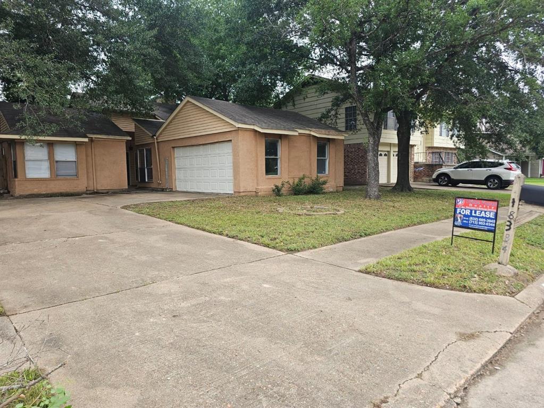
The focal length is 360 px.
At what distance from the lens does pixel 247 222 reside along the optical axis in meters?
8.73

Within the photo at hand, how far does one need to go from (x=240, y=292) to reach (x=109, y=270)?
2072 millimetres

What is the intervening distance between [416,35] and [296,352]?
45.2ft

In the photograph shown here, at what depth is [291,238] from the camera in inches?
279

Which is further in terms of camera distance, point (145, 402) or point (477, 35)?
point (477, 35)

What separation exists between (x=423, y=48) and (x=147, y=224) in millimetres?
10208

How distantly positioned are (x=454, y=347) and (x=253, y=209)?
8201mm

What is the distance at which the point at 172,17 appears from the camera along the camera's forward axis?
692 inches

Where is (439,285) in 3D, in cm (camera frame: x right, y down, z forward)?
(216, 104, 465)

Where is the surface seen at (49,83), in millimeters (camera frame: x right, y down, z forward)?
(-7310, -3961, 11875)

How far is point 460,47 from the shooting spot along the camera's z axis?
1222 centimetres

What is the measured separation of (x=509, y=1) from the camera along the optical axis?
34.9 feet

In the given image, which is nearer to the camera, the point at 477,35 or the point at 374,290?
the point at 374,290

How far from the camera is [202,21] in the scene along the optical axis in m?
18.5

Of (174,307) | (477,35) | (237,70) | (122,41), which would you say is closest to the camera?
(174,307)

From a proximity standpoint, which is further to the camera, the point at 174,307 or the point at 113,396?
the point at 174,307

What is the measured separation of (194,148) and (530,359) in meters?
15.6

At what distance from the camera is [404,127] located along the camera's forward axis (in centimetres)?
1684

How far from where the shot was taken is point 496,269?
513 cm

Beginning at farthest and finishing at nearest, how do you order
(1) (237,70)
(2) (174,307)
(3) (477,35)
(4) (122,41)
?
(1) (237,70) > (4) (122,41) > (3) (477,35) > (2) (174,307)

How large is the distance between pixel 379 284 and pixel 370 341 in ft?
5.25

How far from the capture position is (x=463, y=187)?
2122 centimetres

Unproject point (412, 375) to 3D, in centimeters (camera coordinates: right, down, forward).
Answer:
(105, 128, 269)
